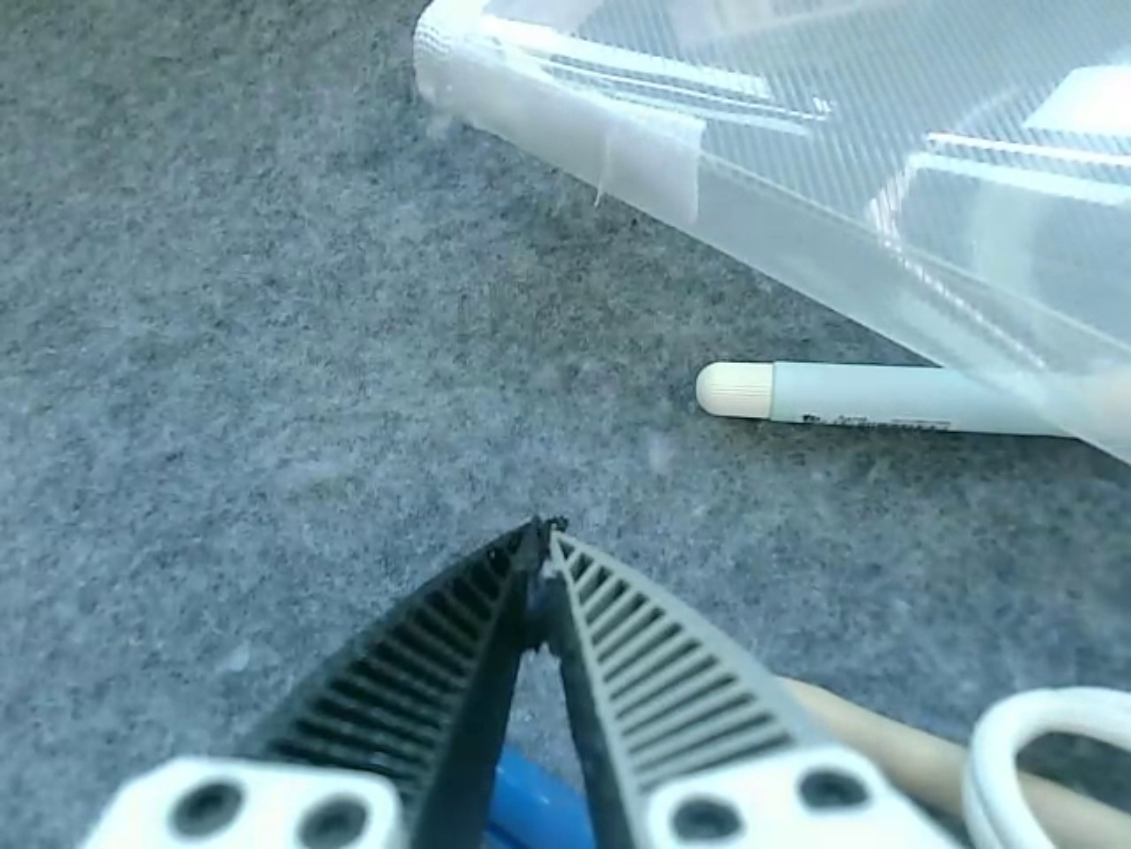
The physical width of the pale pen @ (850, 400) comes out to 0.013 meters.
The pale pen @ (850, 400) lies at roughly 0.178 meters from the camera.
